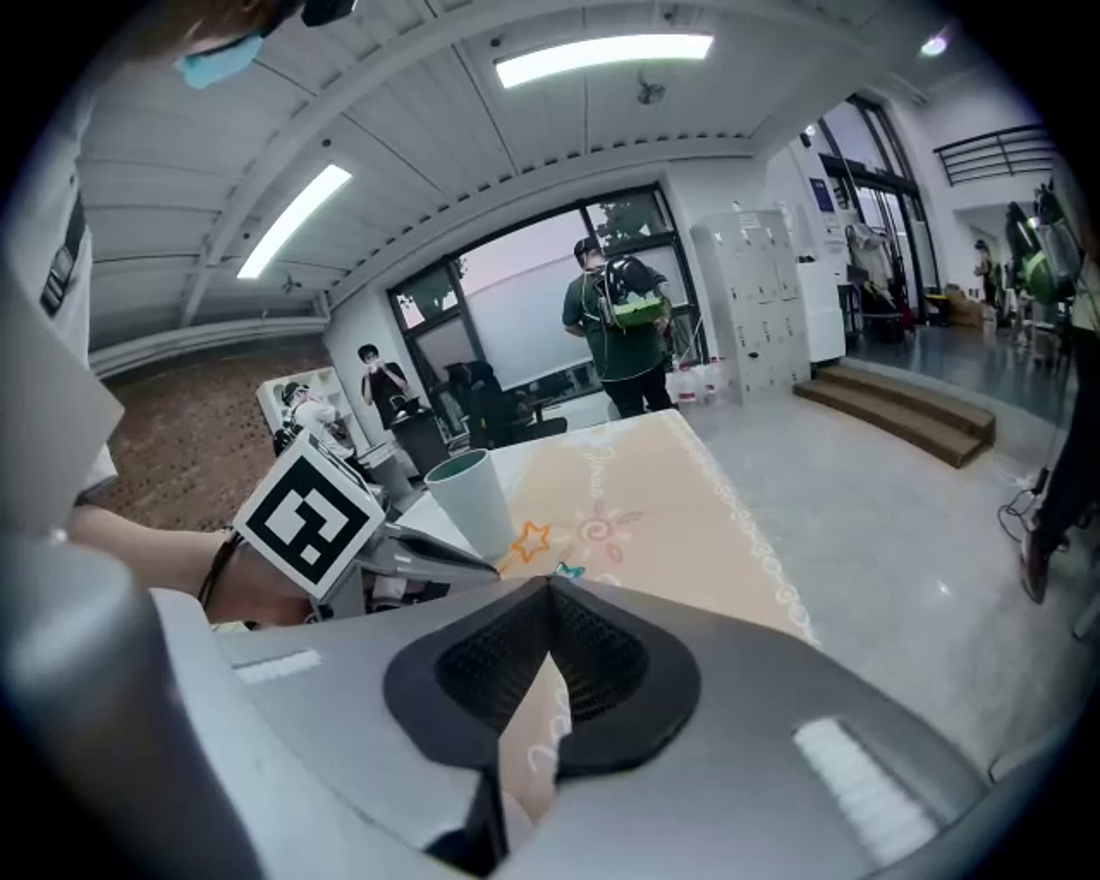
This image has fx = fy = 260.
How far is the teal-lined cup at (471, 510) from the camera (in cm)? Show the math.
Actual span ≈ 6.1 cm
Opposite edges: (453, 520), (502, 495)
Span in the image = √((502 − 453)² + (520 − 495)²) = 55 px
Distance from the camera = focal length × actual span ÷ span in the image = 260 × 6.1 ÷ 55 = 28.8 cm
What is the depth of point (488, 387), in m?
1.982
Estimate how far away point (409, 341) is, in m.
2.971
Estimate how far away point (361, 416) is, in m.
3.062
